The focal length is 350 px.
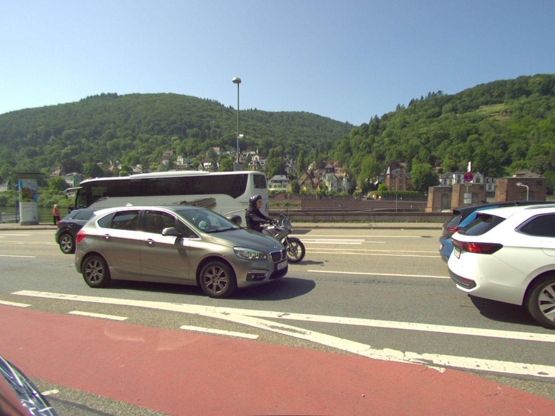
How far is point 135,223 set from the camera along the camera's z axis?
26.4 feet

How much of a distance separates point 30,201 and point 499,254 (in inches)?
1350

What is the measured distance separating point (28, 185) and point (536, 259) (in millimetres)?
34665

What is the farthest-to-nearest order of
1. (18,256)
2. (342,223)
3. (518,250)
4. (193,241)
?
(342,223) > (18,256) > (193,241) > (518,250)

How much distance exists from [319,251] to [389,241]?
4.82 m

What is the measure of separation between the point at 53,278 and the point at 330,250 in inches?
305

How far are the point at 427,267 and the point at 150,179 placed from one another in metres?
18.0

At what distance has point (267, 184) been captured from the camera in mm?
21745

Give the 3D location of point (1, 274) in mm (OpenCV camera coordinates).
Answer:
(-6439, 1501, 8364)

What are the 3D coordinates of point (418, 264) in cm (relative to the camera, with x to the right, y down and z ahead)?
(359, 139, 868)

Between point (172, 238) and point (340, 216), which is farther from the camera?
point (340, 216)

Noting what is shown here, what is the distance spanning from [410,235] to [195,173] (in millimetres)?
12584

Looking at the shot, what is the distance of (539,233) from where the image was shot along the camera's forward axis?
4063 millimetres

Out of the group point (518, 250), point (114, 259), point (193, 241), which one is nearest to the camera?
point (518, 250)

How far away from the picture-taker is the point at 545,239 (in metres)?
4.01

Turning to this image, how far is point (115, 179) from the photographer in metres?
22.5

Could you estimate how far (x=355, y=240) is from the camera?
15.8 metres

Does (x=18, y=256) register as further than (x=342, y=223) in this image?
No

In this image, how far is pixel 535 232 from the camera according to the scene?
4.06 m

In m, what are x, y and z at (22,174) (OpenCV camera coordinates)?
(-20.43, -2.63, 28.60)

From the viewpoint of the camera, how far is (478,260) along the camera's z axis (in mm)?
4290

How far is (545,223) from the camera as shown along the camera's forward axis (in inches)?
160

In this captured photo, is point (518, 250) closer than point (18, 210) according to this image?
Yes
